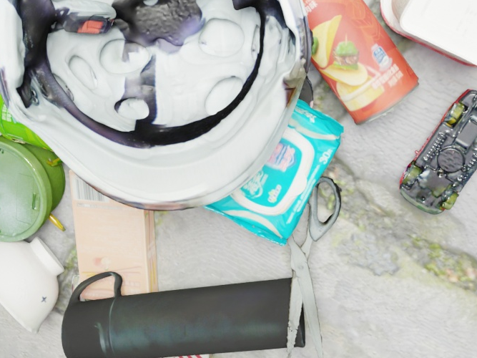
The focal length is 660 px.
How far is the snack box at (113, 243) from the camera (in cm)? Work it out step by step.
Edge pixels: (71, 171), (84, 299)
Real size ≈ 14.0 cm
Size in the image = sqrt((84 - 71)^2 + (299 - 171)^2) = 129 px
Depth = focal length * real size / size in the image = 660 * 14.0 / 129 = 71.6 cm
